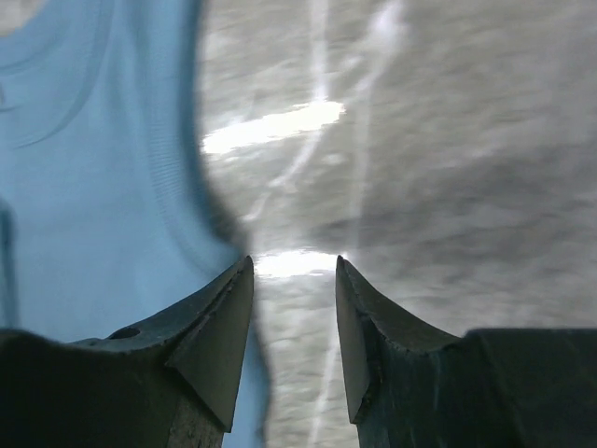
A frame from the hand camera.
| farthest of the point at x=578, y=370 and the point at x=273, y=230 | the point at x=273, y=230 |
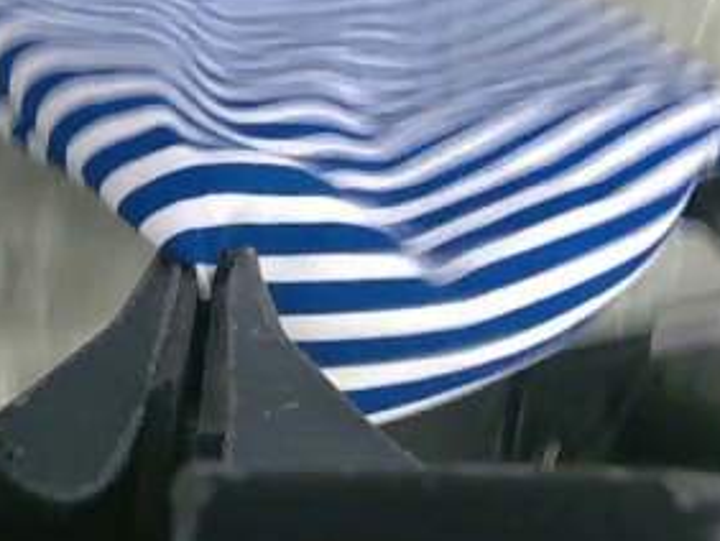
| farthest of the point at x=491, y=455 and the point at x=432, y=187 | the point at x=491, y=455 |
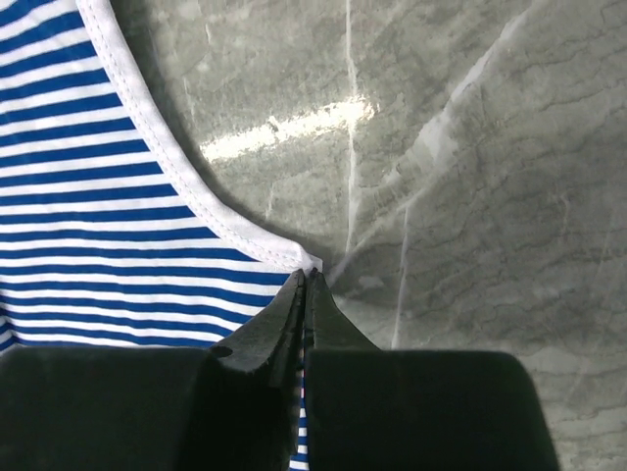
| farthest of the point at x=539, y=147 and the point at x=445, y=261 | the point at x=445, y=261 |
